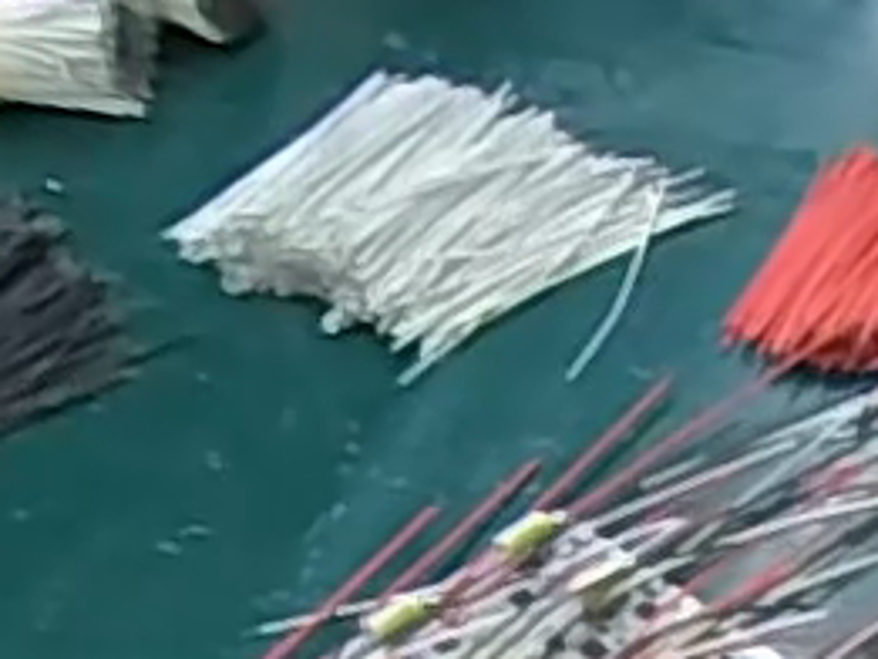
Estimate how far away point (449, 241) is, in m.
0.50
